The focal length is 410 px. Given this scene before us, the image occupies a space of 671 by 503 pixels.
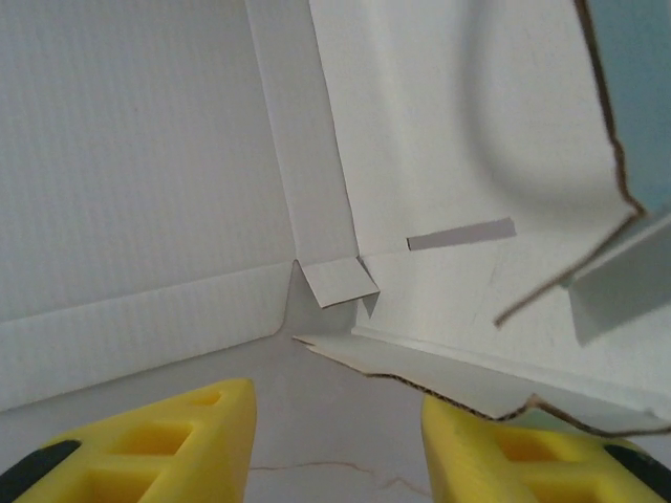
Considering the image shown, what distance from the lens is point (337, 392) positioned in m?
0.18

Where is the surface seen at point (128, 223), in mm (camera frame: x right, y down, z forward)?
(-77, -10, 153)

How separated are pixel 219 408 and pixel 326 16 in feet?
0.55

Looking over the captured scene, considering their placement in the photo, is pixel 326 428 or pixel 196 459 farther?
pixel 326 428

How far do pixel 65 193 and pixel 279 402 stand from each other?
4.46 inches

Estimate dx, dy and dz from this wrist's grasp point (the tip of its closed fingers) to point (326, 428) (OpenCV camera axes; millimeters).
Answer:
(-4, 42, 81)

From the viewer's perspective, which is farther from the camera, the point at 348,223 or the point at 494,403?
the point at 348,223

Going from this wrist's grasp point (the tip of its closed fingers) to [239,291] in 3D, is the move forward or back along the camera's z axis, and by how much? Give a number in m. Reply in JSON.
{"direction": "forward", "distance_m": 0.072}

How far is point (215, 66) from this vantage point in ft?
0.55

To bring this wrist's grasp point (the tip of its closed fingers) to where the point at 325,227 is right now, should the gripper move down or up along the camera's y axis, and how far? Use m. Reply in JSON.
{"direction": "up", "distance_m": 0.044}

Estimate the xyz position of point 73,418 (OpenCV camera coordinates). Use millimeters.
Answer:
(-91, 59, 143)

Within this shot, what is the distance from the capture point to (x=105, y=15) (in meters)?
0.15

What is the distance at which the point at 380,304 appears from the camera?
0.17m

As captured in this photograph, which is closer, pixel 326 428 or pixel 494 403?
pixel 494 403

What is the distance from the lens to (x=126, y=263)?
152 millimetres

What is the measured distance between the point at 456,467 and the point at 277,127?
146mm

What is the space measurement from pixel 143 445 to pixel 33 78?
142mm

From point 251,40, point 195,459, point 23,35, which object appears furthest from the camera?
point 251,40

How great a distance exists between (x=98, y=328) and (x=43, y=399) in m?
0.03

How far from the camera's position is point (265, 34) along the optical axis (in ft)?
0.58

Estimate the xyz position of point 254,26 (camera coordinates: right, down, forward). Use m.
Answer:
(-0.034, -0.096, 0.175)

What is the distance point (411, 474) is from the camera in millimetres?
187

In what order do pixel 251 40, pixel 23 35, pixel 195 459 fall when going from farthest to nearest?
1. pixel 251 40
2. pixel 23 35
3. pixel 195 459

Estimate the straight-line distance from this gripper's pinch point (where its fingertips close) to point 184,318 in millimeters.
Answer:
87

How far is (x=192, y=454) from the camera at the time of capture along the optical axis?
0.06m

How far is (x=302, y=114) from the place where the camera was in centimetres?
18.0

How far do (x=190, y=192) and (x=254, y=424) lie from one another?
10.0 cm
